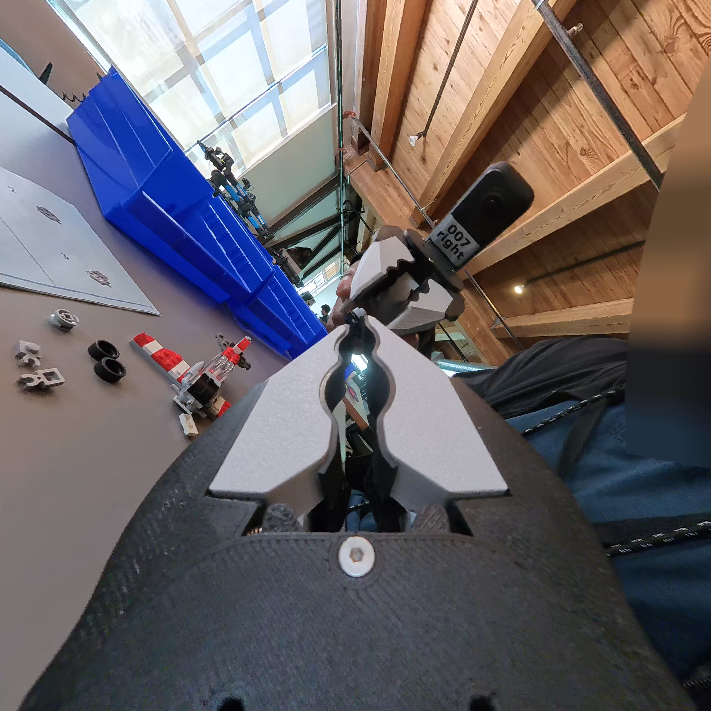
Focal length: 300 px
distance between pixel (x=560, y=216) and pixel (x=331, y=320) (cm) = 327.2
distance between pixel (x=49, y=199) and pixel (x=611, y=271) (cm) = 399.9
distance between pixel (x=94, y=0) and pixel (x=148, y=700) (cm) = 349.6
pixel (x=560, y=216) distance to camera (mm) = 2695
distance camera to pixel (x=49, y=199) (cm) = 24.6
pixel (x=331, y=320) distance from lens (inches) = 12.1
